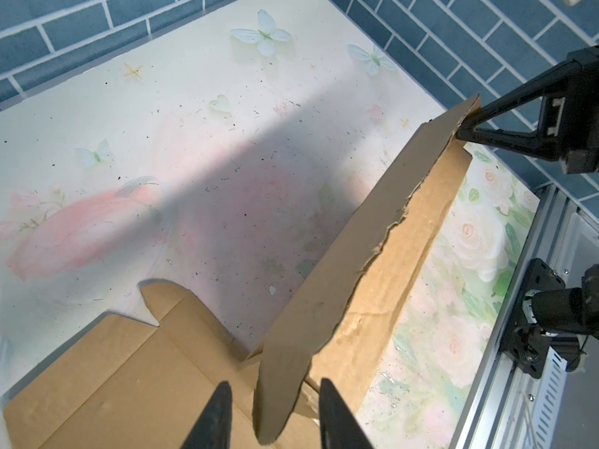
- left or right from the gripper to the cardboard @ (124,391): left
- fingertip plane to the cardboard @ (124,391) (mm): 115
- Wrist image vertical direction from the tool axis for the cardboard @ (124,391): down
